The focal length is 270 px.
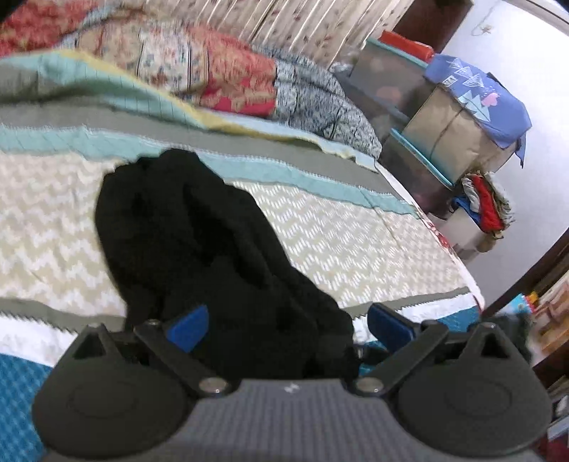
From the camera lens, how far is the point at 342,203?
1.984ft

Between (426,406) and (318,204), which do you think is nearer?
(426,406)

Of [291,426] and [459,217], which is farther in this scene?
[459,217]

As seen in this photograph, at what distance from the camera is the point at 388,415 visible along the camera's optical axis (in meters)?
0.046

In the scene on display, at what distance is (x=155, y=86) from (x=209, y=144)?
8.38 inches

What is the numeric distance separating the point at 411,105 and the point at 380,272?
3.184 feet

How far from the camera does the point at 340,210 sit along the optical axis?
0.572 meters

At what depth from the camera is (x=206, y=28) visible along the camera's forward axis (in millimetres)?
664

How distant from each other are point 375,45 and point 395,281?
1.361m

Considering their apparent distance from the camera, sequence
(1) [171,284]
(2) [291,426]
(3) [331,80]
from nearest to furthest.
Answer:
(2) [291,426] < (1) [171,284] < (3) [331,80]

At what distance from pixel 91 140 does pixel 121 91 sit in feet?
0.531

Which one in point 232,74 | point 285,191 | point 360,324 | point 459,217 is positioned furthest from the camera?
point 459,217

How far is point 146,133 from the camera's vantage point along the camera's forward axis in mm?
434

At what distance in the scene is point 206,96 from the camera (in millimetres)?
571

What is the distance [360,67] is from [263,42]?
0.561 m

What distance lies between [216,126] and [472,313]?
77.5cm

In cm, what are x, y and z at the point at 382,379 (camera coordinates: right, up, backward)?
(2.4, -3.6, -6.1)

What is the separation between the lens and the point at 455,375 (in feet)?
0.180

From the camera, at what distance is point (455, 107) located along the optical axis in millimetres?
769

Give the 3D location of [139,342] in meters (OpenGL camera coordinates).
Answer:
(-0.053, -0.035, -0.078)

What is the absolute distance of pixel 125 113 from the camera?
1.428ft

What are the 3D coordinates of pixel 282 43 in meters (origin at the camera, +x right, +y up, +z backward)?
(-0.044, 1.074, -1.116)
